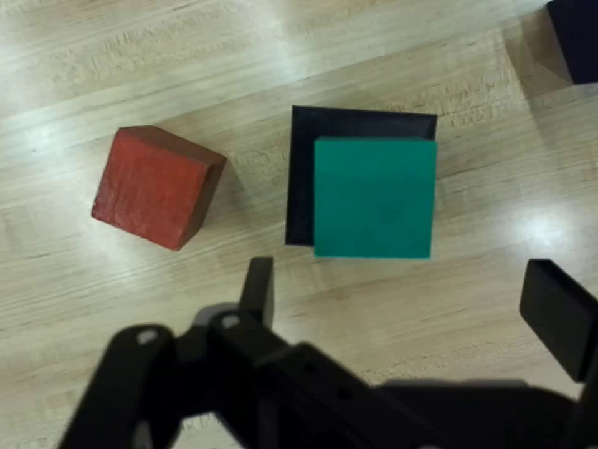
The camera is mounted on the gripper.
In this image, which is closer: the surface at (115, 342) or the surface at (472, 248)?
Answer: The surface at (115, 342)
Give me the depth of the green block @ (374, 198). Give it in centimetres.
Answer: 12.2 cm
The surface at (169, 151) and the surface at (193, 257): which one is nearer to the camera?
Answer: The surface at (169, 151)
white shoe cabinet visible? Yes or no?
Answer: No
